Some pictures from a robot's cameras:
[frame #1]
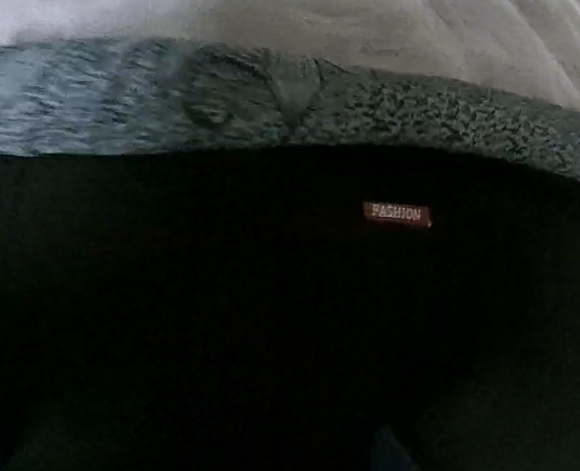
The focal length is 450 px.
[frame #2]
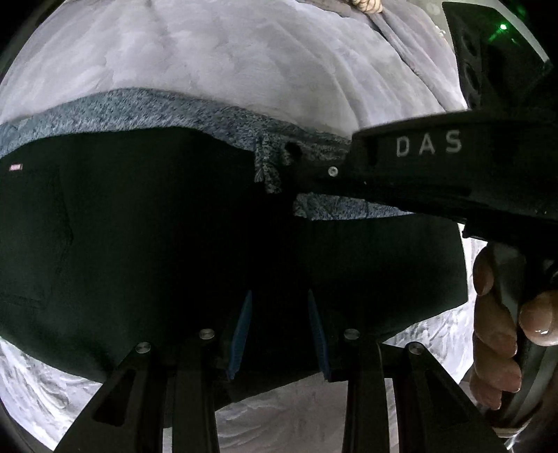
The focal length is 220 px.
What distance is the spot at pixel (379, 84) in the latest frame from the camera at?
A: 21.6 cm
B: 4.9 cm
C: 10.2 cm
A: 21.6 cm
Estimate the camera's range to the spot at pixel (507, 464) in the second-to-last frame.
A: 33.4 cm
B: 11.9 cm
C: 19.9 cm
B: 11.9 cm
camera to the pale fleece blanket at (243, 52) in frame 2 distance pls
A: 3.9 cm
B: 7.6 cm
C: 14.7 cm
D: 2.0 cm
C: 14.7 cm
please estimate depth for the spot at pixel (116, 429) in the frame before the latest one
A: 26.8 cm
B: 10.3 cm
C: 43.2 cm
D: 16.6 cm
B: 10.3 cm
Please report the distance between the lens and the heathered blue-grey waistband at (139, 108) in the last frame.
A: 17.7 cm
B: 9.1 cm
B: 9.1 cm
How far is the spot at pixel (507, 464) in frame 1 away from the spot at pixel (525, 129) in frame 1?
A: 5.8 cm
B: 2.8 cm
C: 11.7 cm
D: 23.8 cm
C: 11.7 cm
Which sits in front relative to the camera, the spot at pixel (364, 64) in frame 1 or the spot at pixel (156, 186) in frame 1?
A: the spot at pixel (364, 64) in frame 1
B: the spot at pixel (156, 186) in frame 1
B: the spot at pixel (156, 186) in frame 1
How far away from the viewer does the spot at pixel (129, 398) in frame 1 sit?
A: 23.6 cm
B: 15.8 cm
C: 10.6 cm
C: 10.6 cm
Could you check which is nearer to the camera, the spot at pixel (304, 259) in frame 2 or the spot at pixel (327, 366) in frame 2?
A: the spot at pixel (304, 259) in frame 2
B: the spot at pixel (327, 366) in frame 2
B: the spot at pixel (327, 366) in frame 2
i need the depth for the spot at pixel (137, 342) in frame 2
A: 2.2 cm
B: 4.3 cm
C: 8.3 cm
C: 8.3 cm
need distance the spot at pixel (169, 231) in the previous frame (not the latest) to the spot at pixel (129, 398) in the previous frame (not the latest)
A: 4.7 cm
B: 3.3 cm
A: 4.7 cm
